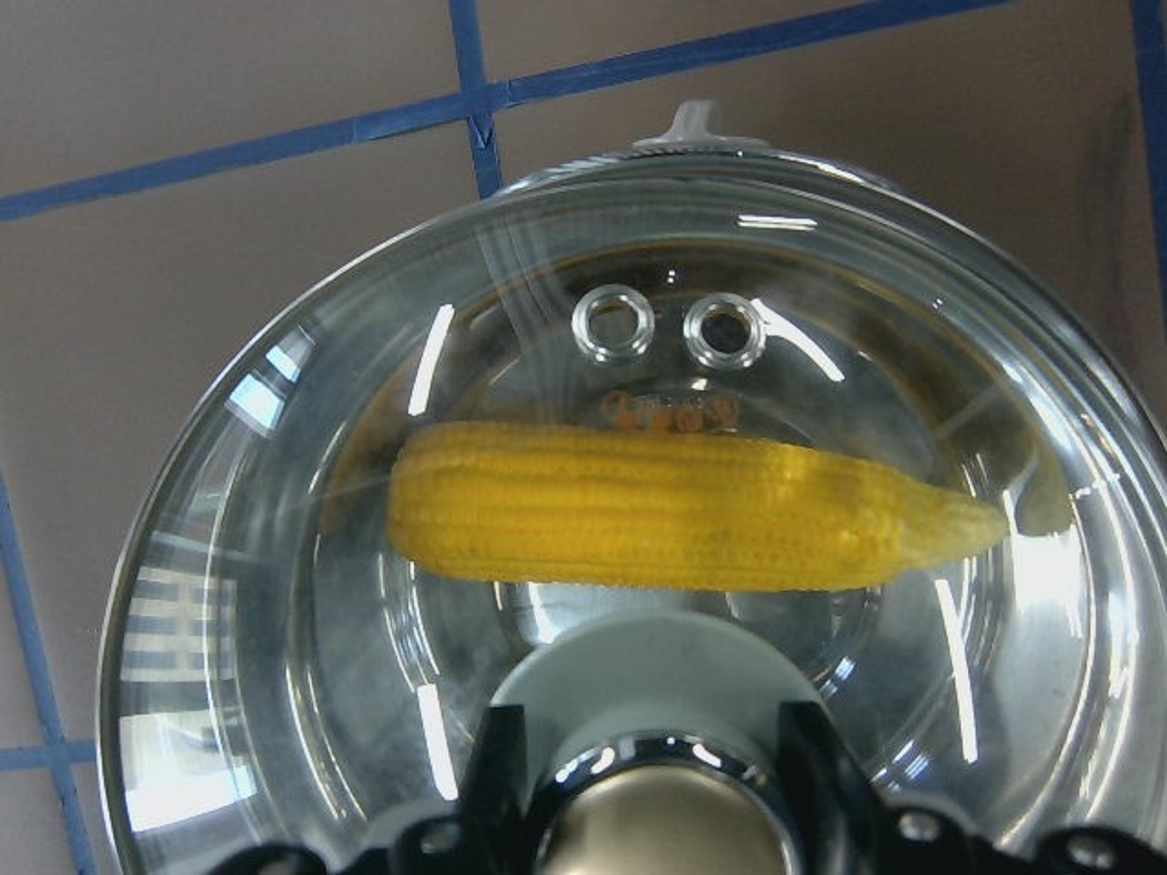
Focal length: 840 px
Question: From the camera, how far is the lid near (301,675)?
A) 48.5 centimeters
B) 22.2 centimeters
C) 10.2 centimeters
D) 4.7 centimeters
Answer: B)

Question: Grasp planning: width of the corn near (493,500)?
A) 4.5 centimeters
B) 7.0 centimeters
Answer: A)

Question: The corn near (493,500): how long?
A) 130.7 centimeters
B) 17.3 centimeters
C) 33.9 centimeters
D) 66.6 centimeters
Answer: B)

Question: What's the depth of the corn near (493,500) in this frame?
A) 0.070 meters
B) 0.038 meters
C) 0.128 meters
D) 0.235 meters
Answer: D)

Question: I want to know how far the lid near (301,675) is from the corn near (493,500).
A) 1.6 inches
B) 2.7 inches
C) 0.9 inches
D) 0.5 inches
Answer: B)

